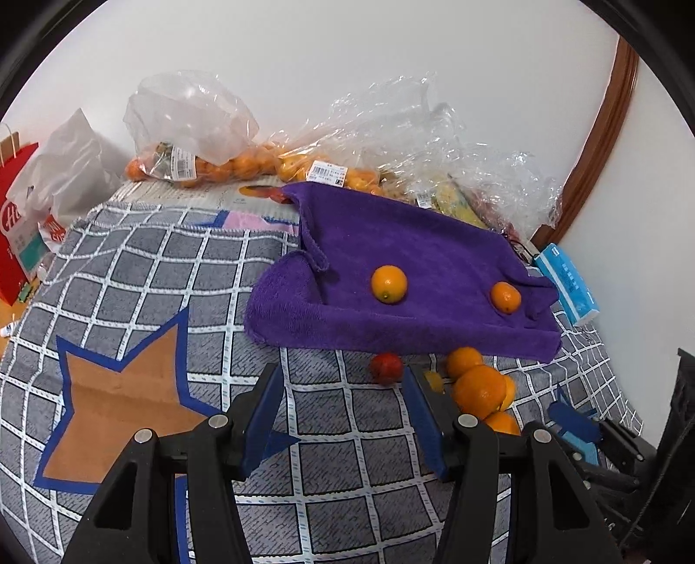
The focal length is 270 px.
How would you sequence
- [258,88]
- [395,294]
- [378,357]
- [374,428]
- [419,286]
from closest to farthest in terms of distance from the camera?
[374,428], [378,357], [395,294], [419,286], [258,88]

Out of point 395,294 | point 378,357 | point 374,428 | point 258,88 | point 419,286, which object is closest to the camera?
point 374,428

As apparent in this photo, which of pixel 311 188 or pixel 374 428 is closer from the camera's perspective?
pixel 374 428

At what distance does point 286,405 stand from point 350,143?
1.221 ft

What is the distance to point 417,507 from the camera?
129 millimetres

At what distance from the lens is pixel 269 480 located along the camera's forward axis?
123mm

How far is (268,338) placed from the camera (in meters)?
0.183

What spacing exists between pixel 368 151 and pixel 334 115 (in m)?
0.079

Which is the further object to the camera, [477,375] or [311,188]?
[311,188]

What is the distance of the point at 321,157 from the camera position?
0.361 m

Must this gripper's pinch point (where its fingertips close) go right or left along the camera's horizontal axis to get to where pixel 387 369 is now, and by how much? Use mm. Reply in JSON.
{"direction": "right", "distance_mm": 32}

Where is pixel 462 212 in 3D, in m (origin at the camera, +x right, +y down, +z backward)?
(0.203, -0.151, -0.403)

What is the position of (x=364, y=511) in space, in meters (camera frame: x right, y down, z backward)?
(0.013, 0.125, -0.122)

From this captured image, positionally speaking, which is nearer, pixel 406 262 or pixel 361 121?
pixel 406 262

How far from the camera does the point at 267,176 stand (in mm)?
375

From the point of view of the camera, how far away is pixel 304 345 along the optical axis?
7.56 inches

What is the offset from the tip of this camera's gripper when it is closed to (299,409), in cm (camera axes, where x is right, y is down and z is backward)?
(-2.7, 3.5, -2.9)

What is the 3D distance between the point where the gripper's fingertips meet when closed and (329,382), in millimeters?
56

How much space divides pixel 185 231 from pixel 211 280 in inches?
3.15

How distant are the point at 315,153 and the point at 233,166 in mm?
124

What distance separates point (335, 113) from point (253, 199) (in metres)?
0.179

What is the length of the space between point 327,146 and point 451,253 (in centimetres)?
24.3

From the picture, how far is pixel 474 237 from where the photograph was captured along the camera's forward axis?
14.81 inches

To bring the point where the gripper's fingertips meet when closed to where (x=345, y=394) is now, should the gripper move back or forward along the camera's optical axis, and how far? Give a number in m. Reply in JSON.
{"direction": "forward", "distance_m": 0.047}

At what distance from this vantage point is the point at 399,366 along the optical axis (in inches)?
7.40

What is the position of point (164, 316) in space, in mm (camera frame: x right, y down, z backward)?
(-138, 12, -174)

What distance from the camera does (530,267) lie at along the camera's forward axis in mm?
412
